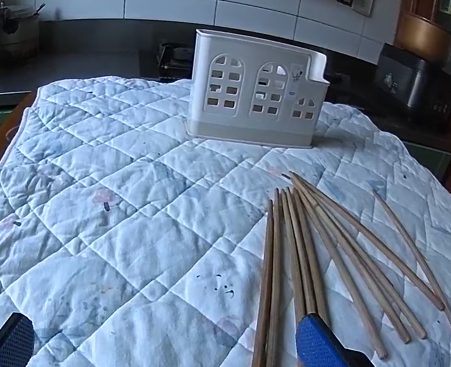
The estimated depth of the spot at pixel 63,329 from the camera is 174 mm.
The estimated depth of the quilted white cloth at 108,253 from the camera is 239 mm.
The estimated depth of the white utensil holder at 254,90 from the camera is 427 mm.
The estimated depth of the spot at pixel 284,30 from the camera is 1208 mm.
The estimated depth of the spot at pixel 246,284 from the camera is 237 mm.
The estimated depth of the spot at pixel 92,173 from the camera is 333 mm.
